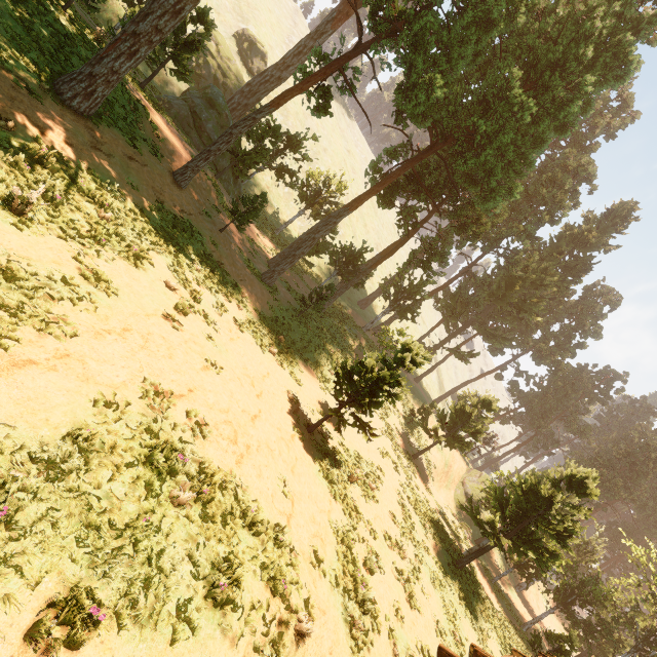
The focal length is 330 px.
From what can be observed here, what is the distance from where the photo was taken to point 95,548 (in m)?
4.29

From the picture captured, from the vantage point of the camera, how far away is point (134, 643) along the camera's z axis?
13.0ft

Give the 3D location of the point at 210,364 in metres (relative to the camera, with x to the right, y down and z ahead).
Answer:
(-3.60, 1.12, 10.05)

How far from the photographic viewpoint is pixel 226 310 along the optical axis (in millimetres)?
15117

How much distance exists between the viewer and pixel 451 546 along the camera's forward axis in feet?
65.2

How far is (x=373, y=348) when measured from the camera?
121 ft

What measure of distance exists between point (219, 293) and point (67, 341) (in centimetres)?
969

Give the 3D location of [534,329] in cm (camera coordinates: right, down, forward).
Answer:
(2784, 7, 4444)

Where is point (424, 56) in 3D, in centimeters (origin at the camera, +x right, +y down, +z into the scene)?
(448, -1267, 1533)

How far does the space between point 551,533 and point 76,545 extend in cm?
1998

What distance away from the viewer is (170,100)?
25.3 meters

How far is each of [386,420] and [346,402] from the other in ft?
55.0

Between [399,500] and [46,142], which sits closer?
[46,142]

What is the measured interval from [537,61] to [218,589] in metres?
27.0

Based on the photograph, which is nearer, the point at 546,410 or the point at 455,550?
the point at 455,550

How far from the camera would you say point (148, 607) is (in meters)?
4.31

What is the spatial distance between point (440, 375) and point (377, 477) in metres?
64.0

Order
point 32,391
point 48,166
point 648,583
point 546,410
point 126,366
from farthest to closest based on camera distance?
point 546,410 → point 648,583 → point 48,166 → point 126,366 → point 32,391

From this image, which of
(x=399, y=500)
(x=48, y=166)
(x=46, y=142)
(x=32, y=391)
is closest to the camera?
(x=32, y=391)

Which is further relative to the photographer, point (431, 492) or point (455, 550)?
point (431, 492)

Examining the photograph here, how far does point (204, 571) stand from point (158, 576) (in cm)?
83

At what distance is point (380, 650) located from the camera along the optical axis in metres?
8.94

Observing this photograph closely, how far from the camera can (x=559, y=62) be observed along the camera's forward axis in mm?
17219
